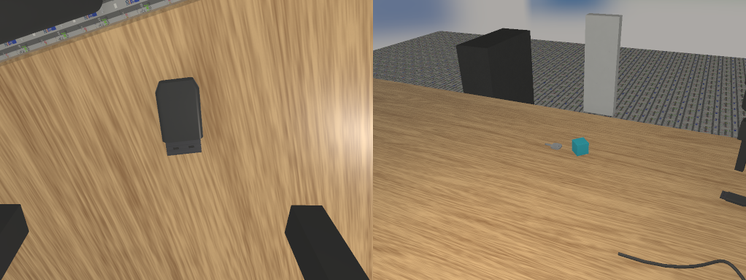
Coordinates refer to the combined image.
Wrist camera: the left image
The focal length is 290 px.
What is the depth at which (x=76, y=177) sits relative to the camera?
0.21m

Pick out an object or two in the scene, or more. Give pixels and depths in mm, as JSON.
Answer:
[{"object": "plug", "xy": [179, 115], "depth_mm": 184}]

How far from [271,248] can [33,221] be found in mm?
197

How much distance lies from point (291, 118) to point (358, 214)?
4.22 inches

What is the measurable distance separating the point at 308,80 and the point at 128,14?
3.024ft

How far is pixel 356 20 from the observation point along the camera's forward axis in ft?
0.56

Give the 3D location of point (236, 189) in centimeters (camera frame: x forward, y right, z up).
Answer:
(22.4, 3.8, -3.7)

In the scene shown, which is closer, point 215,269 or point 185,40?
point 185,40

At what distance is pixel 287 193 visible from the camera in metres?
0.23

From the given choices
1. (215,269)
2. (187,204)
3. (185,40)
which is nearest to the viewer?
(185,40)

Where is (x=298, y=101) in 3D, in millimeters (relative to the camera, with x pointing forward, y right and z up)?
(194, 72, 25)

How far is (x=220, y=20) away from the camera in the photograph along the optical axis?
0.550 ft

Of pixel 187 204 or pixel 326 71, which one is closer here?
pixel 326 71

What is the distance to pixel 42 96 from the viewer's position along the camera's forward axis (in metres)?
0.18

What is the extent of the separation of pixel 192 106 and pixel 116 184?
0.08 meters

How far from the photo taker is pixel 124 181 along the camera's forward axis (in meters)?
0.22

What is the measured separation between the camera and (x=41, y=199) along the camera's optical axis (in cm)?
22.0

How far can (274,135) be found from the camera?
204 millimetres
